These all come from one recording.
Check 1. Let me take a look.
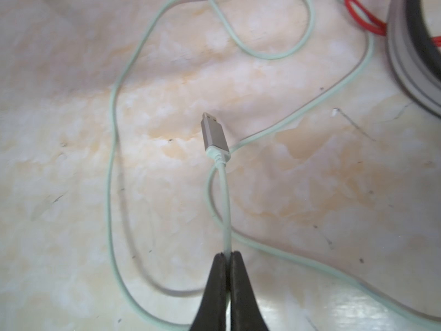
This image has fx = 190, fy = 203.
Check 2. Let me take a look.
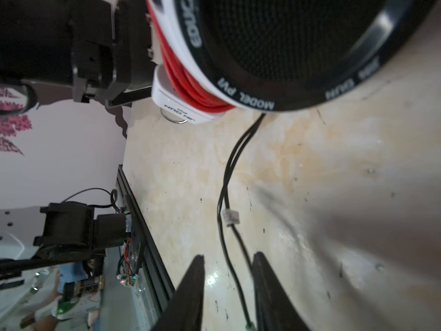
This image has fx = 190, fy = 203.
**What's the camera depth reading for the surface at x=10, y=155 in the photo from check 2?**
0.519 m

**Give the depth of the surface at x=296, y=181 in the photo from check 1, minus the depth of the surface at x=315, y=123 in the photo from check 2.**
0.034 m

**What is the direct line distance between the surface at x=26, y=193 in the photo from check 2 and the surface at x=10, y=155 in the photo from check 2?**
0.106 m

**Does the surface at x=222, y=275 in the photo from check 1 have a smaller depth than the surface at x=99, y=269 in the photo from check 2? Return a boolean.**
True

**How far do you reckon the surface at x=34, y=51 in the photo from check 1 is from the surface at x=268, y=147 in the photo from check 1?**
0.366 m

